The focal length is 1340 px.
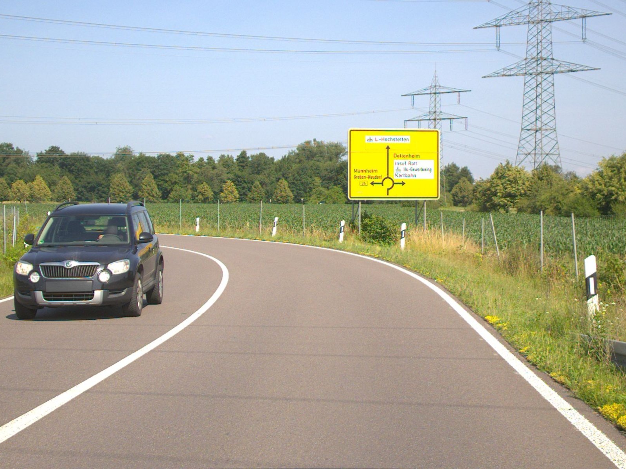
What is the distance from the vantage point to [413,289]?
78.6 ft

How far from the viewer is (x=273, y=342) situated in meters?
15.0

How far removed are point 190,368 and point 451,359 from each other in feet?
8.66

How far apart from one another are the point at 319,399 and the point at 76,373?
2.88 meters

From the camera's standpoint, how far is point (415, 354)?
45.6ft

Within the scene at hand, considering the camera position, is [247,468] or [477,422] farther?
[477,422]

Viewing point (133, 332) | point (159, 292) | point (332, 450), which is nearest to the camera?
point (332, 450)

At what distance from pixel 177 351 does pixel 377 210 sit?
36261mm

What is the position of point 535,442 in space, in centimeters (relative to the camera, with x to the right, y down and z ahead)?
(145, 135, 878)

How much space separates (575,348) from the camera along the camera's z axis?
1290 cm

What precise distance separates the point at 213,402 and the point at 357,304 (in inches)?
404

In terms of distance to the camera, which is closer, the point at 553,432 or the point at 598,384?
the point at 553,432

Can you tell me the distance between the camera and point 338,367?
41.8 ft

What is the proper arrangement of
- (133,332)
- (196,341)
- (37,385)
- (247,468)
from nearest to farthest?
(247,468)
(37,385)
(196,341)
(133,332)

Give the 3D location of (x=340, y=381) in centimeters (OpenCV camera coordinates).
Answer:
(24, 128, 1177)

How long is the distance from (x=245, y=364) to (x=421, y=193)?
122 ft

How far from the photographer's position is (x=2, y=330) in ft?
56.4

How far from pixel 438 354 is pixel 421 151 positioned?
36.4 metres

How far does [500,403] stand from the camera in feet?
34.0

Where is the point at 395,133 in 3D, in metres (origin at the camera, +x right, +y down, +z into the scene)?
(3.07, -3.70, 49.69)

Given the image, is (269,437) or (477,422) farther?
(477,422)

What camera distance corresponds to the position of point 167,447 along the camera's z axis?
8.62 m

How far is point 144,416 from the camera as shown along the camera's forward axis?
9.72 meters
